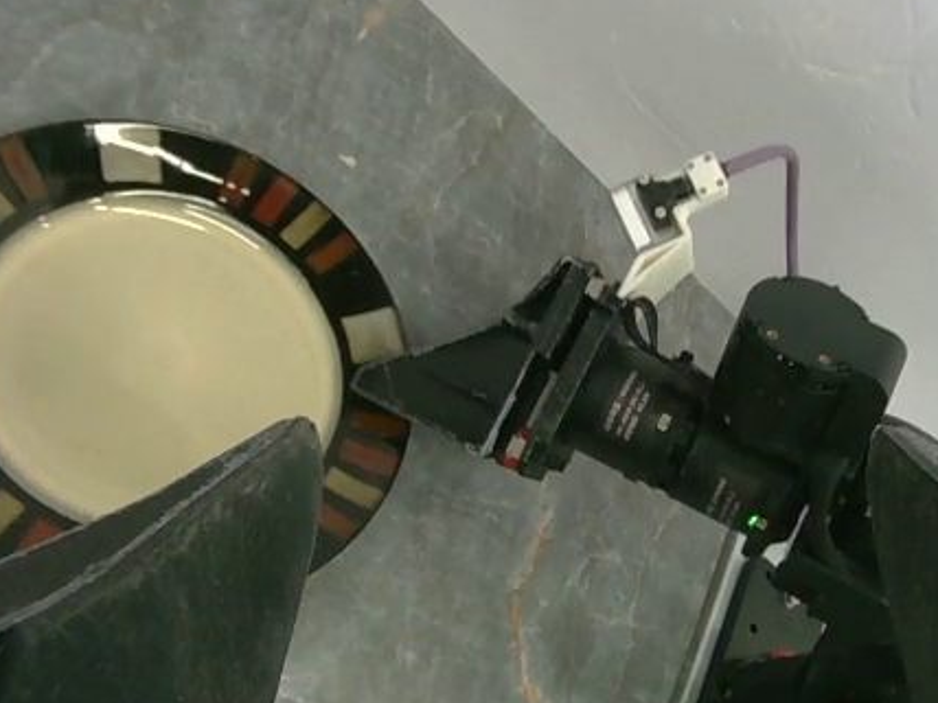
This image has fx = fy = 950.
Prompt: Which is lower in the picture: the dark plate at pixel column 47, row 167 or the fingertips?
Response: The fingertips are lower in the picture.

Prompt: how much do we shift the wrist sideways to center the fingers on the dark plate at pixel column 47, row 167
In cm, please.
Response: About 23.5 centimeters to the left, I think.

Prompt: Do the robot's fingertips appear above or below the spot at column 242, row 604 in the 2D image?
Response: The robot's fingertips appear above the spot at column 242, row 604 in the 2D image.

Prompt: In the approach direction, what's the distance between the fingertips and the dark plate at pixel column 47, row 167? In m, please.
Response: About 0.229 meters.

